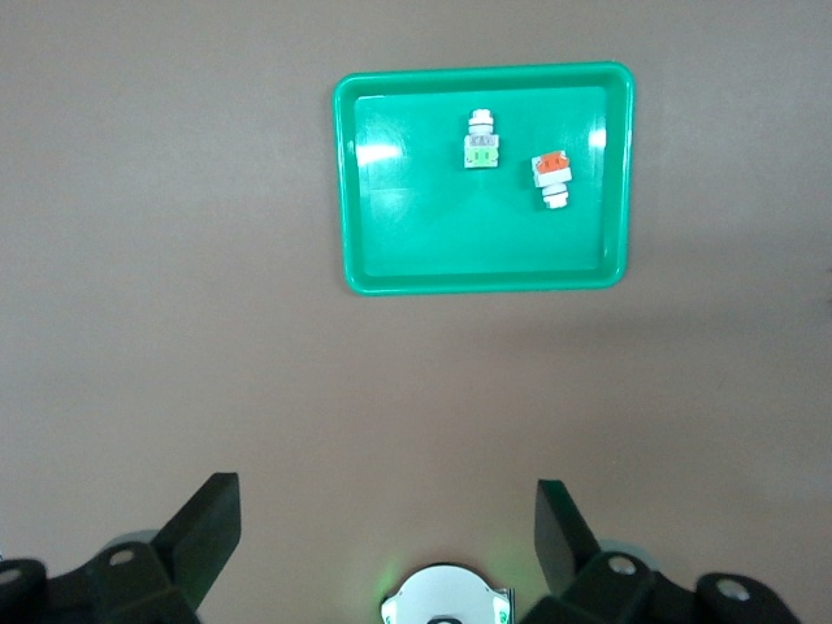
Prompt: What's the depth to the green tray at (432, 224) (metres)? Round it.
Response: Roughly 0.62 metres

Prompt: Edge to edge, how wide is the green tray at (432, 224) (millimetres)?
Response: Roughly 335 millimetres

